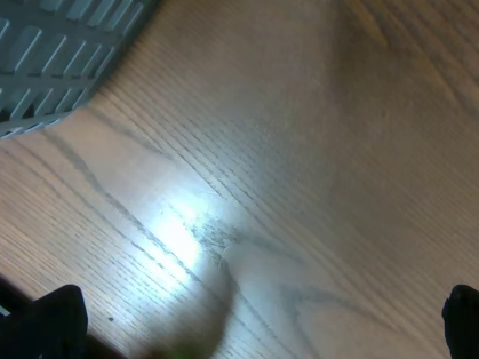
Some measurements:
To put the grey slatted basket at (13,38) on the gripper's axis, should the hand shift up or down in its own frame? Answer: Up
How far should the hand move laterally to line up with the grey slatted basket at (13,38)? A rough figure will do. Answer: Left 11 centimeters
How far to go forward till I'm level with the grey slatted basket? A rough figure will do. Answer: 11 centimeters
